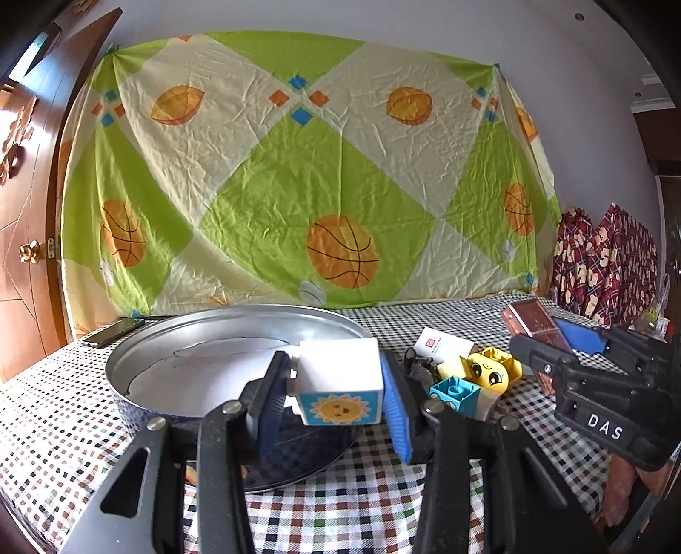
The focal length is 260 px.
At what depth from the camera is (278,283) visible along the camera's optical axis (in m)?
0.552

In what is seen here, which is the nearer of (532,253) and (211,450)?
(211,450)

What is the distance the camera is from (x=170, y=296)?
19.68 inches

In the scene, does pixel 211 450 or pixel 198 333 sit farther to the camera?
pixel 198 333

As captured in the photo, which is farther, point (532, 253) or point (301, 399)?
point (532, 253)

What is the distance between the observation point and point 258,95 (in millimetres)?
440

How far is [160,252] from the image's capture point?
0.478 meters

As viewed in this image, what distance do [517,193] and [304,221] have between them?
62.1 centimetres

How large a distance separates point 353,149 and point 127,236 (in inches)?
21.42

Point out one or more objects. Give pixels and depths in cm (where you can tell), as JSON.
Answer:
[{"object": "white cube block", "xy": [338, 385], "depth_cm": 10.5}, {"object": "white card", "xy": [442, 345], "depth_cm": 29.4}, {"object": "teal block", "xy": [455, 391], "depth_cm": 18.8}, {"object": "yellow face block", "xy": [489, 370], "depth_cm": 22.5}, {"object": "round metal tin", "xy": [141, 362], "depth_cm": 23.9}, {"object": "white wall", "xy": [383, 21]}]

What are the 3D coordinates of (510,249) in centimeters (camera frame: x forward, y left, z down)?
(61.1, -50.5, -12.1)

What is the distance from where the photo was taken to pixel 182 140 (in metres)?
0.427

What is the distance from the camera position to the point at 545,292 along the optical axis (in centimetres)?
67.1

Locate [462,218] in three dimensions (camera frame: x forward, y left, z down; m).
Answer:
(0.575, -0.323, -0.183)

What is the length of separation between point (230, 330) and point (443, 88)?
779mm

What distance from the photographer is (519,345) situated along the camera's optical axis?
0.135 metres

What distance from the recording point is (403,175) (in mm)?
532

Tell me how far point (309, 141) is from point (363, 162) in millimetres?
124
